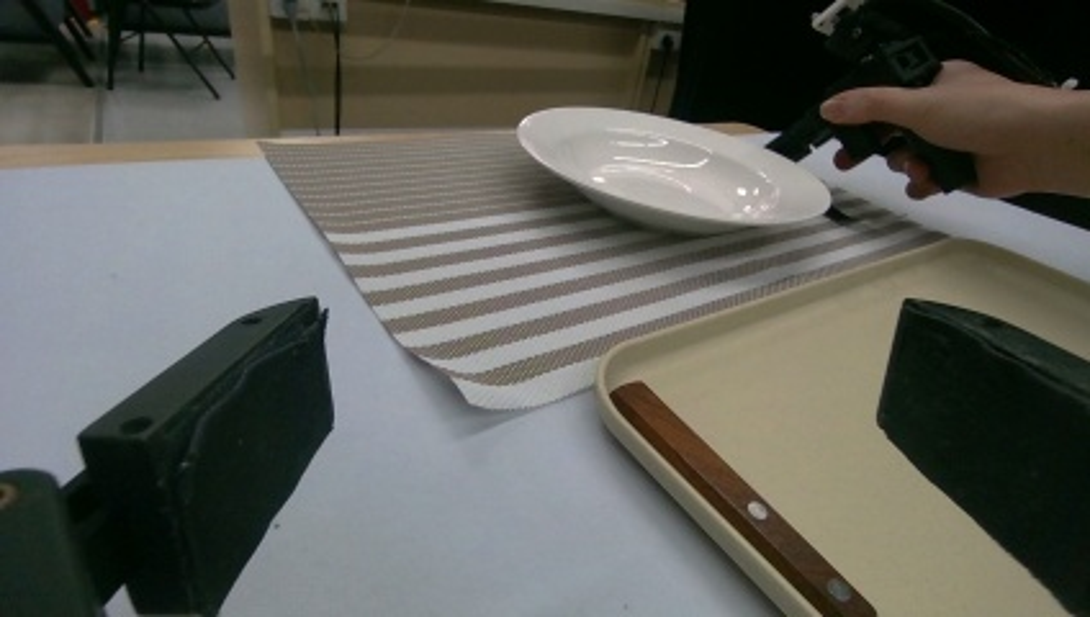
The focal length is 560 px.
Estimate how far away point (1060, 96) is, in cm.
33.0
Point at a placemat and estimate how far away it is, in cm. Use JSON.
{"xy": [510, 276], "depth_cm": 28.2}
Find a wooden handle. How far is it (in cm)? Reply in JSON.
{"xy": [785, 548], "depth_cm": 15.4}
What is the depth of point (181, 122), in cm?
236.2
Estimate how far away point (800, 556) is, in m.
0.153
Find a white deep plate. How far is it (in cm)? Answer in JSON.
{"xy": [679, 176], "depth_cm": 43.7}
